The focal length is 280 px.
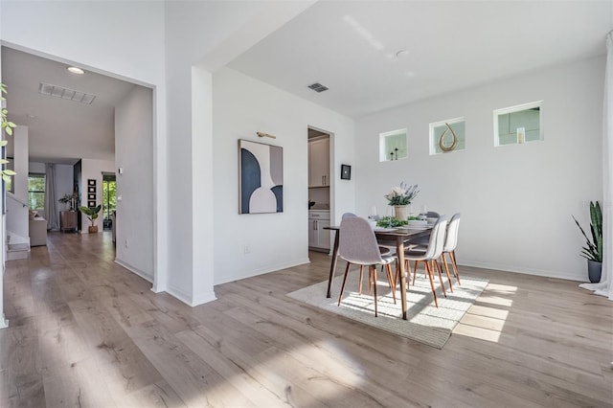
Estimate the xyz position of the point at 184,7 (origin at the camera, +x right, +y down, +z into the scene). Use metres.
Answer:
(-1.23, -1.98, 2.79)

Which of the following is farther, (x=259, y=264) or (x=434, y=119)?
(x=434, y=119)

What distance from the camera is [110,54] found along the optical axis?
8.82 feet

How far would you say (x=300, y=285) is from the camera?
11.0 ft

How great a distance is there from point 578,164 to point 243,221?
14.3 feet

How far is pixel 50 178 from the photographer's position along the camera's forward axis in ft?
35.0

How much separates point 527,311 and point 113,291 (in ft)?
13.7

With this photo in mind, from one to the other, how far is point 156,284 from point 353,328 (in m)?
2.24

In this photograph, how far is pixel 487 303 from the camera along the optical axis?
8.92 feet

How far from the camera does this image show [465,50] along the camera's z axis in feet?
10.4

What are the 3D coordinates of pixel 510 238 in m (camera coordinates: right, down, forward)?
(2.93, 0.50, 3.99)

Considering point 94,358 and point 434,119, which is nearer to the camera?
point 94,358

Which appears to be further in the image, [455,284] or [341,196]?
[341,196]

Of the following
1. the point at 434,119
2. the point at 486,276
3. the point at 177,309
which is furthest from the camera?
the point at 434,119

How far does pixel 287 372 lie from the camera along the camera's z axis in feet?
5.33

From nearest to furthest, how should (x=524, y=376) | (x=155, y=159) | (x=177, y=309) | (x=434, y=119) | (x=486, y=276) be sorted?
1. (x=524, y=376)
2. (x=177, y=309)
3. (x=155, y=159)
4. (x=486, y=276)
5. (x=434, y=119)

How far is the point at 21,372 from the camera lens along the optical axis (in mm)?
1606

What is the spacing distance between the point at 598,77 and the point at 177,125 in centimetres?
499

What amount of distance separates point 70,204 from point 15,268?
817 centimetres

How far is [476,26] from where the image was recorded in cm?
273

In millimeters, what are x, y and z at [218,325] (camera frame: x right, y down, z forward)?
(-713, 985, 2250)

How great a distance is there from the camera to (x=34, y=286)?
3258mm

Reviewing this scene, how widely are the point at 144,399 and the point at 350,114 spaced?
5.17 meters
